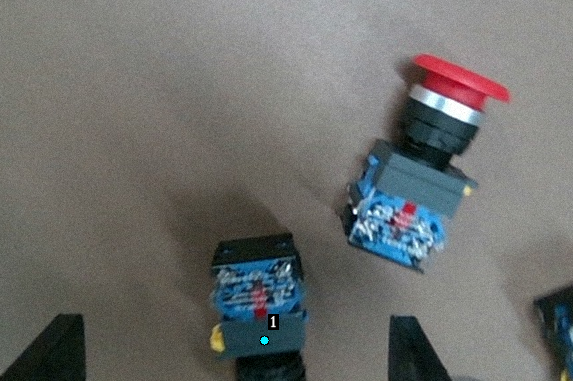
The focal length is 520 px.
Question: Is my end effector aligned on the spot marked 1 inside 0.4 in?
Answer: no

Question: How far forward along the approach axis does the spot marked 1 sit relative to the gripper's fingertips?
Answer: 1.3 in

